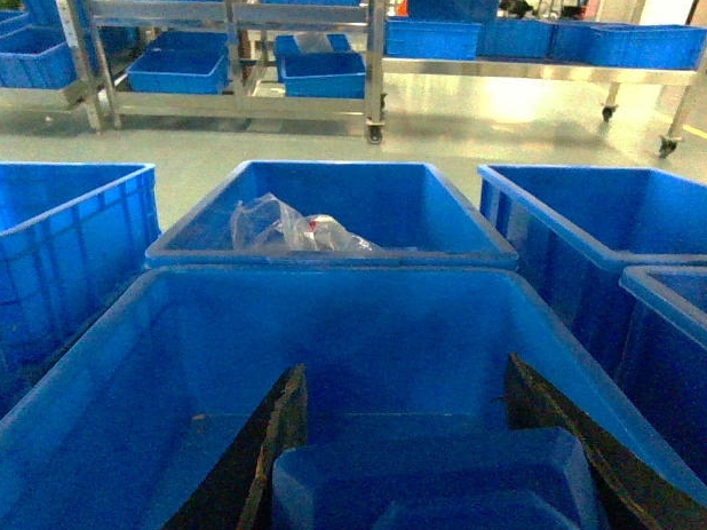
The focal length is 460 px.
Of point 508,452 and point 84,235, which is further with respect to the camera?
point 84,235

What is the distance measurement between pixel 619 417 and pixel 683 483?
0.042 meters

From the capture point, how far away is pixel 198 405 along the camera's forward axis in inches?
17.52

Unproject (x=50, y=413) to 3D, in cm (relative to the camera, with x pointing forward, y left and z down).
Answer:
(24.4, 16.0, 7.9)

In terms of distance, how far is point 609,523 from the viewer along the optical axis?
0.062 meters

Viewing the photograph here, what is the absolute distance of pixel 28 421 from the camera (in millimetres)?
227

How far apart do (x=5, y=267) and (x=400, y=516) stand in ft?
1.789

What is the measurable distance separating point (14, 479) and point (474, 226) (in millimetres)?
457

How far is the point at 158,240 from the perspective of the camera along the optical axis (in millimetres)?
452

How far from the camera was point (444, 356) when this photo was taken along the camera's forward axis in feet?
1.396

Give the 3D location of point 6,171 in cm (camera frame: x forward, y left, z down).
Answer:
(82.5, 60.8, -16.4)

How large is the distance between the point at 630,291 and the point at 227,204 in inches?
20.41

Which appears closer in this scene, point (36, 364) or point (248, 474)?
point (248, 474)

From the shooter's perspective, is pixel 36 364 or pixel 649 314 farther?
pixel 36 364

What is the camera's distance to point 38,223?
0.517m

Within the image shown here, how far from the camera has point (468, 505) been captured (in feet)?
0.205

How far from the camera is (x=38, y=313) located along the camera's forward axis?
1.720 ft

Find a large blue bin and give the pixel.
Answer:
[331, 273]
